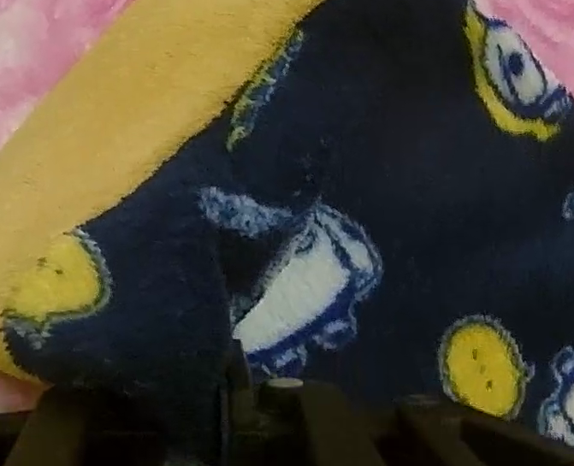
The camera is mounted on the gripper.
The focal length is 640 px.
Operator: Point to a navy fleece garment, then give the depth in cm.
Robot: (398, 202), 18.2 cm
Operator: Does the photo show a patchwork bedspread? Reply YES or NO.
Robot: NO
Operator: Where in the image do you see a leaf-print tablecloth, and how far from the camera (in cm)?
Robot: not in this picture
